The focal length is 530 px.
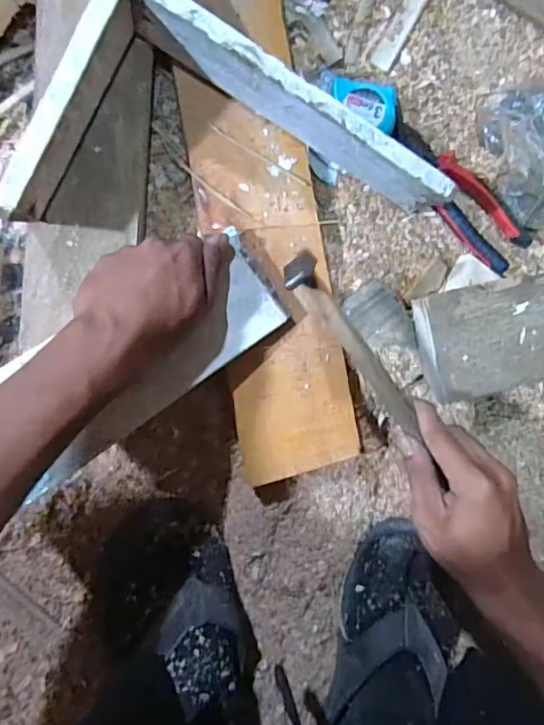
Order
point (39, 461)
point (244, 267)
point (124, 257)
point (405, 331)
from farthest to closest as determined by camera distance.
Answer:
point (405, 331)
point (244, 267)
point (124, 257)
point (39, 461)

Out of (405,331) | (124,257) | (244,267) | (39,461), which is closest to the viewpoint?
(39,461)

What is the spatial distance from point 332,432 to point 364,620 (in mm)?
177

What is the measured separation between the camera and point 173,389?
40.3 centimetres

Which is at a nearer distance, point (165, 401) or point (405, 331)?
point (165, 401)

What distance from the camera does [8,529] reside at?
1.501 ft

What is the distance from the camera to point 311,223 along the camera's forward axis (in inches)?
17.87

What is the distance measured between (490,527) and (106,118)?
1.388 ft

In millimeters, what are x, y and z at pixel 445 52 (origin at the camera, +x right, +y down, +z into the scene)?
(168, -301, 496)

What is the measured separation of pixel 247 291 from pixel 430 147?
0.761 ft

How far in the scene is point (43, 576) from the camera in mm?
473

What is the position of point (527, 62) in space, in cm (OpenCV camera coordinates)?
(24.9, -29.3, 49.8)

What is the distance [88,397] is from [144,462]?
179 mm

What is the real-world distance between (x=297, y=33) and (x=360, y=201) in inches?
6.52

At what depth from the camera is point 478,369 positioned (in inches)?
18.03

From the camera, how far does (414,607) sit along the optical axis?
19.16 inches

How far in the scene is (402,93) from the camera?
48.8 centimetres

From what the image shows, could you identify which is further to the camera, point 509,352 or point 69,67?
point 509,352

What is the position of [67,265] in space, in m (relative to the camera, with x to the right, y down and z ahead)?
(-0.170, -0.081, 0.437)

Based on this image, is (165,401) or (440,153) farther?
(440,153)

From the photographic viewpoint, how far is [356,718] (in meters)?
0.45

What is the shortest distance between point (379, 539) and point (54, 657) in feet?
1.00

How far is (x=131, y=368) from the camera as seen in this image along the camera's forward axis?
0.35m
